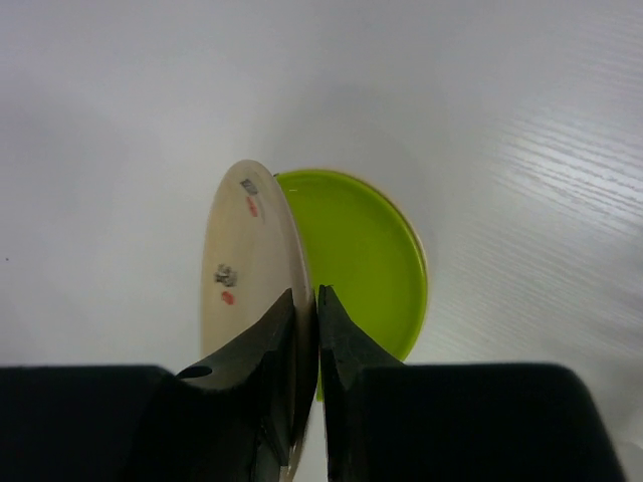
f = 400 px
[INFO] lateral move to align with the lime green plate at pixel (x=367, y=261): Right 3.3 cm
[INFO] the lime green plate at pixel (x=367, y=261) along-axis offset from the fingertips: 7.2 cm
